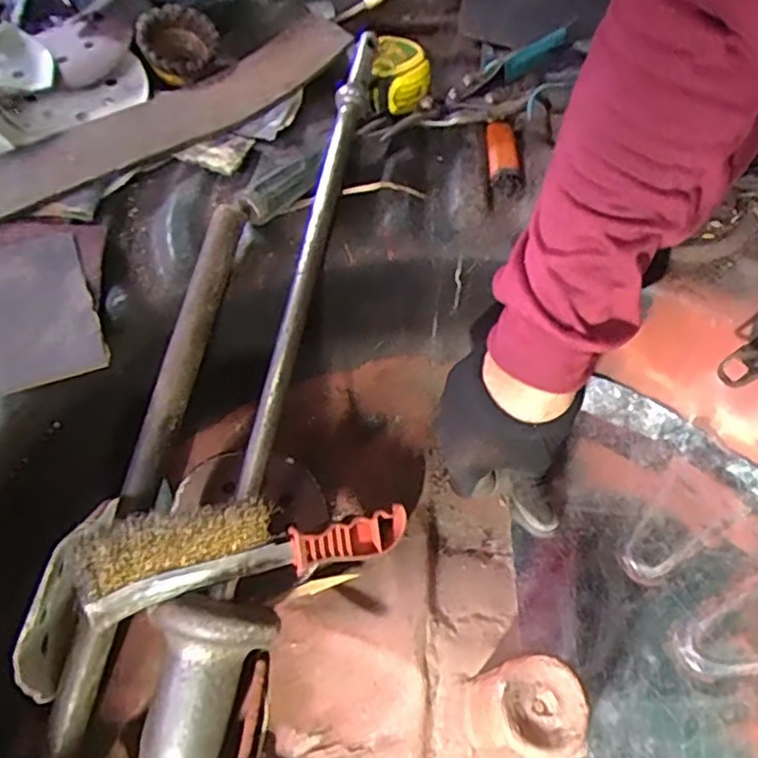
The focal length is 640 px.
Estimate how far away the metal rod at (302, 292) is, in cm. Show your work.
Opposite edges: (369, 30), (247, 500)
True size ≈ 35.1 cm
Size in pixels = √((369 - 247)² + (500 - 30)²) = 486 px
Distance = focal length · true size / size in pixels = 640 · 35.1 / 486 = 46.2 cm
